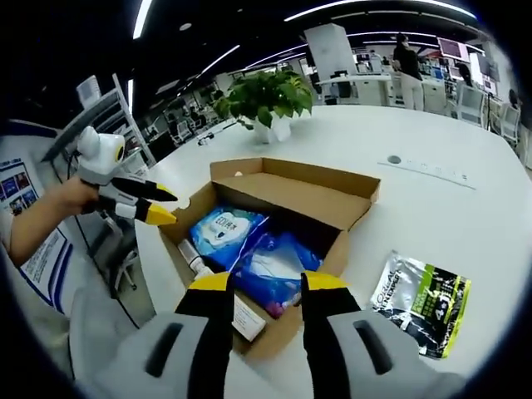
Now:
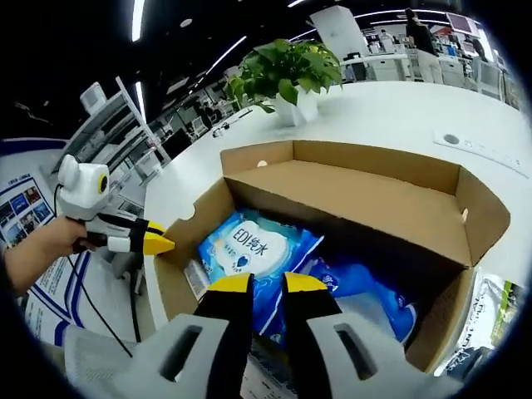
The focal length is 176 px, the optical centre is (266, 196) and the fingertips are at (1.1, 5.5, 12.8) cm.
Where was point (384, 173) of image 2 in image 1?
[325, 185]
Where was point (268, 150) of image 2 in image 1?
[243, 164]
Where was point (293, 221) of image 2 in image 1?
[253, 210]
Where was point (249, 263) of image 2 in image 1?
[225, 235]
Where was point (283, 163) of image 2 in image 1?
[254, 174]
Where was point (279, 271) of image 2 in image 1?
[243, 238]
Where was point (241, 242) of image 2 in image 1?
[221, 224]
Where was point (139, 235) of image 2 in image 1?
[144, 206]
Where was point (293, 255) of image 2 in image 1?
[250, 228]
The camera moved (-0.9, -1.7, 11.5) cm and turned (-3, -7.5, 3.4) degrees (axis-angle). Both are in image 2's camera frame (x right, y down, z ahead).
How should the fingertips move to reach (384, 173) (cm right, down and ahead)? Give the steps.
In image 1: (325, 185)
Lens distortion: too large to triangulate
Depth by eye: about 19.9 cm
Right of the camera: about 16.0 cm
Down from the camera: about -3.2 cm
Offset = (right, down, depth) - fingertips = (16.0, -3.2, 19.9) - (1.1, 5.5, 12.8) = (14.9, -8.7, 7.1) cm
Between the fingers? no
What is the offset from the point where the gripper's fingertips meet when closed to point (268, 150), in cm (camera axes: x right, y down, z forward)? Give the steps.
In image 1: (243, 164)
Lens distortion: small
With the camera's turn undone = (243, 164) rotated by (3, 7.5, -3.4) degrees = (264, 155)
Shift in y = 155 - 150 = 5 px, too small to triangulate
Depth by eye: about 29.6 cm
Right of the camera: about 0.2 cm
Down from the camera: about -7.9 cm
Offset = (right, down, depth) - fingertips = (0.2, -7.9, 29.6) - (1.1, 5.5, 12.8) = (-0.9, -13.4, 16.8) cm
Between the fingers? no
